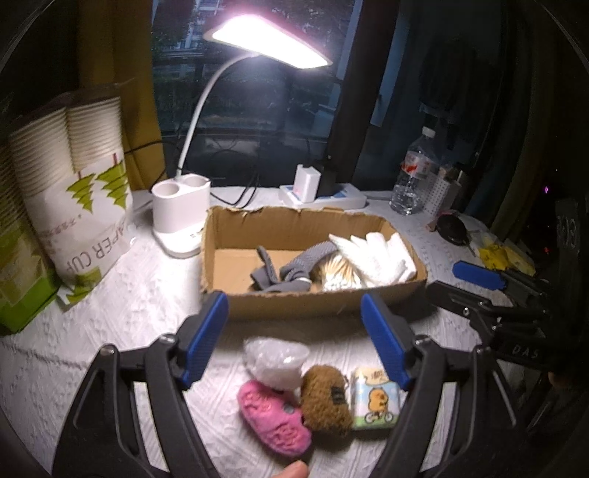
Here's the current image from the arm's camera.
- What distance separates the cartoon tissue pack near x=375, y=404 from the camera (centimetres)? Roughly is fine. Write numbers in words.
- Fifteen centimetres
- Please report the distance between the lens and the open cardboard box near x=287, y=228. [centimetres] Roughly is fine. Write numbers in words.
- Thirty centimetres
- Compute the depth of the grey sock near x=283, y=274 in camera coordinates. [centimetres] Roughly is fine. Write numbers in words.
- Twenty-seven centimetres
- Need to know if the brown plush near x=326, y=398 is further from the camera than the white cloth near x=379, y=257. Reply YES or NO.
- NO
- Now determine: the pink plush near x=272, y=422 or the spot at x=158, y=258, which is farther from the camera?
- The spot at x=158, y=258
